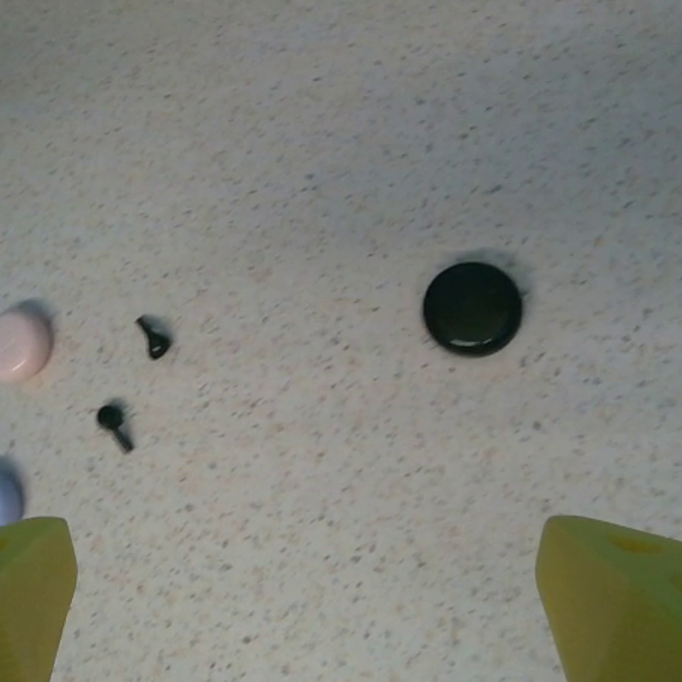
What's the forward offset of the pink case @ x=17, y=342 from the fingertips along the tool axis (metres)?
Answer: about 0.26 metres
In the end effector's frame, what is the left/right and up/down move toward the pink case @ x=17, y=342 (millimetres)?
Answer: 181 millimetres left; 101 millimetres down
